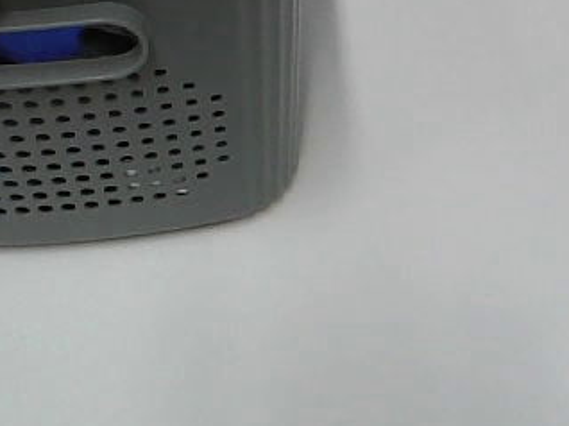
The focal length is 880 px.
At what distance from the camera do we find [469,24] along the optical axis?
52.5cm

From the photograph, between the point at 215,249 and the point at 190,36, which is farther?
the point at 215,249

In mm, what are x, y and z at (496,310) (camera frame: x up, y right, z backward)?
(-45, 98, -415)

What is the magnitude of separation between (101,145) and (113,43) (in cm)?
4.4

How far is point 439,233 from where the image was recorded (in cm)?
44.0

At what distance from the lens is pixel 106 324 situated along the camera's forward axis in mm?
418

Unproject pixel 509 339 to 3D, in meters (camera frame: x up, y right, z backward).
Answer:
(-0.056, 0.101, -0.406)

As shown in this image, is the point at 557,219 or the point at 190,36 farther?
the point at 557,219

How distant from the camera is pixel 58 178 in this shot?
395 mm

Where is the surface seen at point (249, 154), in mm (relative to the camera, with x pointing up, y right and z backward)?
(27, -16, -403)

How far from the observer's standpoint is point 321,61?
0.512 metres

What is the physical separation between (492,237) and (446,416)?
0.096 metres

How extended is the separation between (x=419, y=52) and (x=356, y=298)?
16.8 centimetres

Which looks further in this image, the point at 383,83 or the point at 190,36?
the point at 383,83

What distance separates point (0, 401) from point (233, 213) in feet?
0.438

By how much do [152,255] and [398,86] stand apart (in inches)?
6.69

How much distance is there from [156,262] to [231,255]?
0.120ft

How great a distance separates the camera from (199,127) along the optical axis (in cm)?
37.7

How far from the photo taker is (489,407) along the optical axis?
1.273 feet

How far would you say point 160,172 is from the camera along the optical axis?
15.69 inches

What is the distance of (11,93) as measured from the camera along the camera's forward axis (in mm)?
343
